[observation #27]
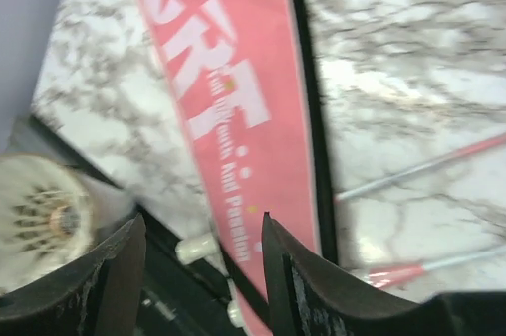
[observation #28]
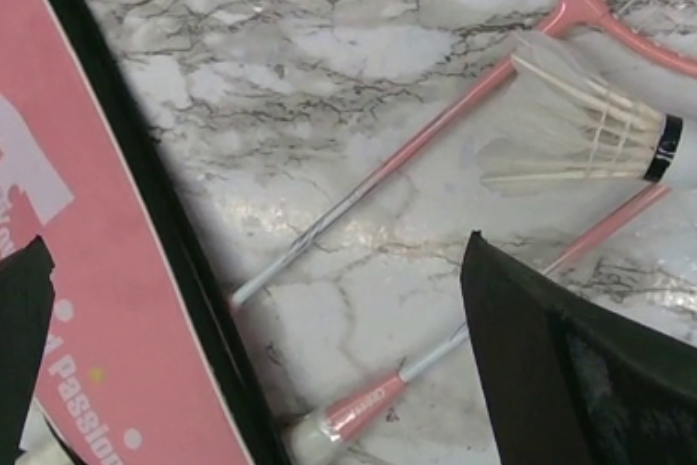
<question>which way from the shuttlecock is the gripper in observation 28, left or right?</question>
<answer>Left.</answer>
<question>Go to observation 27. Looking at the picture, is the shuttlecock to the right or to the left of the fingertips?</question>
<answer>Left.</answer>
